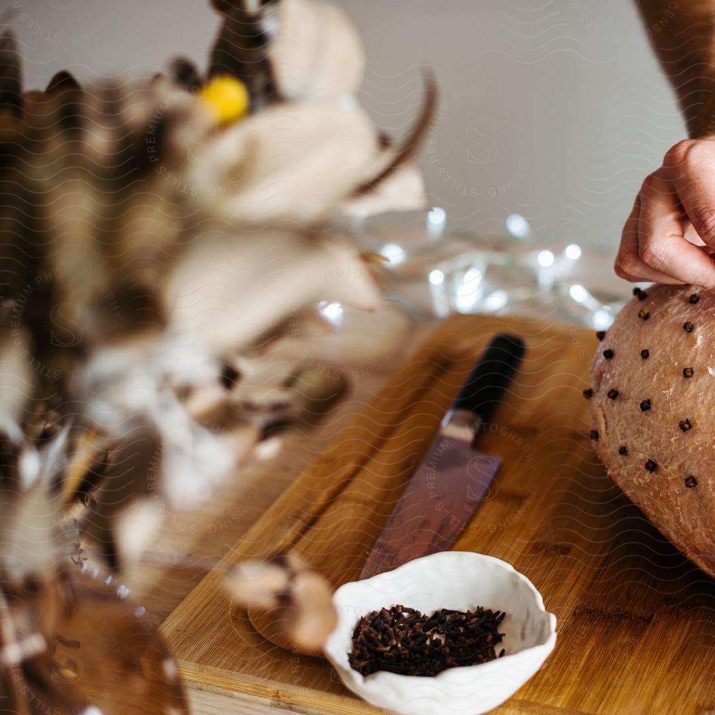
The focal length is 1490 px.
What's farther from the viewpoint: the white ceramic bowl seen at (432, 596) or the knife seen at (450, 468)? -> the knife
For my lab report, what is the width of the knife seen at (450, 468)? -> 46 mm
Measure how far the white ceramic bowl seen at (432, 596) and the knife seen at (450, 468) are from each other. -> 157 mm
